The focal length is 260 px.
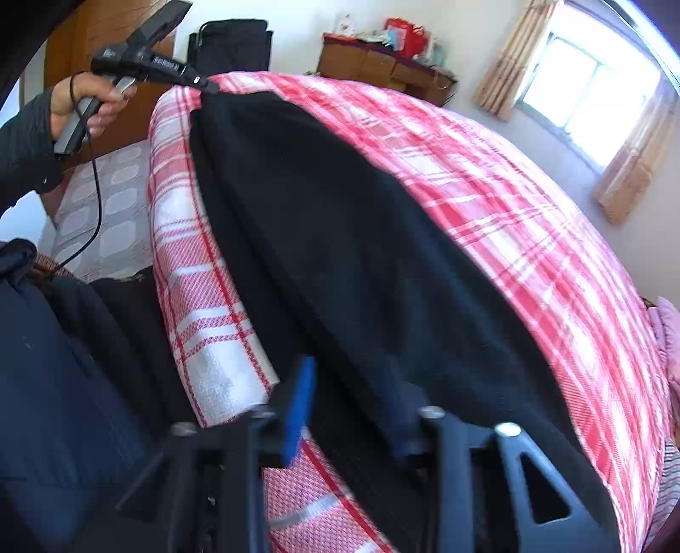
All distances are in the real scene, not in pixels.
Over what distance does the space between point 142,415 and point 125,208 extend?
1284 mm

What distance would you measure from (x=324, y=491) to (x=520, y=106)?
104.55 inches

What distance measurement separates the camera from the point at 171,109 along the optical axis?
0.27 metres

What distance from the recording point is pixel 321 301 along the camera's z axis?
156mm

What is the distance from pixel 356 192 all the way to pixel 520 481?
0.22 meters

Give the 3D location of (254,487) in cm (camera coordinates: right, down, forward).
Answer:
(-2.0, 4.4, 4.4)

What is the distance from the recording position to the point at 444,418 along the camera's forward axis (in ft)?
0.23

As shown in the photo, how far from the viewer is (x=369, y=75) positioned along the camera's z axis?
141.0 cm

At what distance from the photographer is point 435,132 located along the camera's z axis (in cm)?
49.6

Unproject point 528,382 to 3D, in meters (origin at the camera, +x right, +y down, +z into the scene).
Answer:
(0.136, 0.065, 0.147)

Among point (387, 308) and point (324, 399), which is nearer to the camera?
point (324, 399)

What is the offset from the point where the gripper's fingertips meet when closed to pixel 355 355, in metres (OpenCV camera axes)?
(0.006, -0.003, 0.007)

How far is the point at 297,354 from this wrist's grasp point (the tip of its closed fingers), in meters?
0.03

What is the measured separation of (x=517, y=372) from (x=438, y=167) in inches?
12.61

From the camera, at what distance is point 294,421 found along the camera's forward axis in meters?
0.07

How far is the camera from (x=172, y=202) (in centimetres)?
19.0

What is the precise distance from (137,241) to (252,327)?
106.0 cm

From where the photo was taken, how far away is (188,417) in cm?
11.8

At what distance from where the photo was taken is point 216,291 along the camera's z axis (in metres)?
0.16

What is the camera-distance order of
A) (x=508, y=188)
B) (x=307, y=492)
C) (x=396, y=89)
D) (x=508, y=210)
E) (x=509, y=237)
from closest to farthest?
(x=307, y=492) < (x=509, y=237) < (x=508, y=210) < (x=508, y=188) < (x=396, y=89)

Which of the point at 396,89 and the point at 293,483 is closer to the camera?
the point at 293,483

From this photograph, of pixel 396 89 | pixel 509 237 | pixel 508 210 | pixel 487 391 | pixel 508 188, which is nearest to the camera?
pixel 487 391

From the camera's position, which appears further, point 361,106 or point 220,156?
point 361,106

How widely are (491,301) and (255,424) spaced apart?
0.18 meters

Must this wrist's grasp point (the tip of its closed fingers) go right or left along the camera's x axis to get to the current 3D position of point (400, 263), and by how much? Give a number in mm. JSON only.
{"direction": "right", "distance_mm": 39}

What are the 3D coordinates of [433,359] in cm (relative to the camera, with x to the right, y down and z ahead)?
(5.5, 4.0, 14.8)

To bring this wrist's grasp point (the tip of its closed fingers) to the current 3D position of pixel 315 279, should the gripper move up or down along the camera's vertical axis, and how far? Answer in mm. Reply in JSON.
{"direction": "up", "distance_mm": 45}
